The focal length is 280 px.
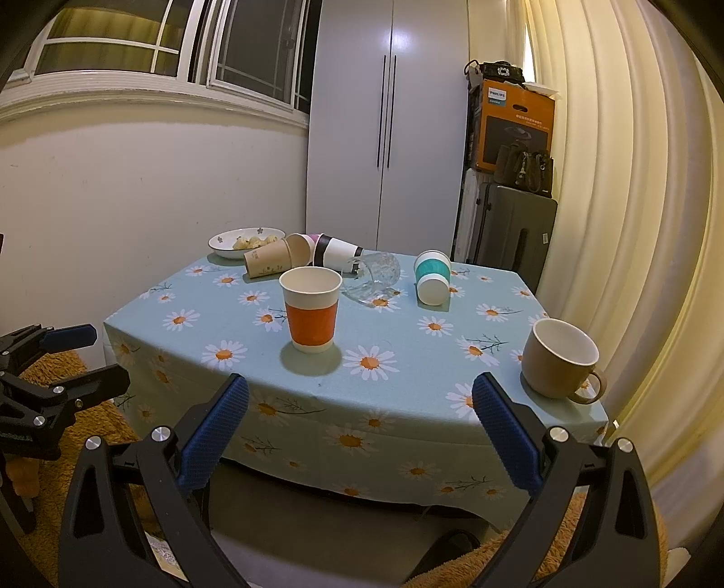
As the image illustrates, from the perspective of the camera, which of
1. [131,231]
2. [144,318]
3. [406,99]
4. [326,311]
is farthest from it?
[406,99]

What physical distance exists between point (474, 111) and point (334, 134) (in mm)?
903

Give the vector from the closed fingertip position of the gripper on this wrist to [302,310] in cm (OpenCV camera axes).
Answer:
(-6.4, -2.5, 17.8)

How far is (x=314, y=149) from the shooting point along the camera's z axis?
5.386ft

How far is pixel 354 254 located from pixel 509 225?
978 millimetres

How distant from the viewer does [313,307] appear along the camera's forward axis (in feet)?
1.001

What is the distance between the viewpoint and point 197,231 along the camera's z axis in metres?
0.911

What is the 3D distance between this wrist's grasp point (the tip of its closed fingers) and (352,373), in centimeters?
19.3

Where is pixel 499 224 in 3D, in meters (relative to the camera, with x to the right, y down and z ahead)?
(0.673, -0.364, 1.172)

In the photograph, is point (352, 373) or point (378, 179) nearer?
point (352, 373)

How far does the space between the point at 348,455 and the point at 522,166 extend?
1.336m

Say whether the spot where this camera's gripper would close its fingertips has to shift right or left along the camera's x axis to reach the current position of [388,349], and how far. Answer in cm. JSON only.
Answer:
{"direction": "right", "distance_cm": 3.8}

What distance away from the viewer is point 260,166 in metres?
1.235

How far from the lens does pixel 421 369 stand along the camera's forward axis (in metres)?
0.326

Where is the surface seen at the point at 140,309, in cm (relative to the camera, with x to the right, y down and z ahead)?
(-40.0, 1.7, 39.4)

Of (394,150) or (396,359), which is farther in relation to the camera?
(394,150)

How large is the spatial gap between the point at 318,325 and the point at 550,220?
4.275 feet

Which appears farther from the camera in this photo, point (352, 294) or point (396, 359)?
point (352, 294)

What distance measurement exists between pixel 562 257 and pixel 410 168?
104.6 centimetres

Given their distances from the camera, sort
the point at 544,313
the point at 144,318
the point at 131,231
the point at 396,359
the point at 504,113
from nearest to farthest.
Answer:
the point at 396,359, the point at 144,318, the point at 544,313, the point at 131,231, the point at 504,113

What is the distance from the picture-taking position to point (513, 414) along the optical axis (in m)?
0.075

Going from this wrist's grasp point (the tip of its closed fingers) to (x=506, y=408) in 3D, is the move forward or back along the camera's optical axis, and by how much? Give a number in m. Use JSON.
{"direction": "back", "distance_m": 0.050}

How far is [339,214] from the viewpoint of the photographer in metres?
1.823

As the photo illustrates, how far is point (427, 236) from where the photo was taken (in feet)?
5.818

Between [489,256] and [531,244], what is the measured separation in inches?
9.18

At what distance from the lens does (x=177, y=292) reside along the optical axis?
460 millimetres

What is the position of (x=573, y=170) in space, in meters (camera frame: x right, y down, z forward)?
(0.998, -0.602, 0.895)
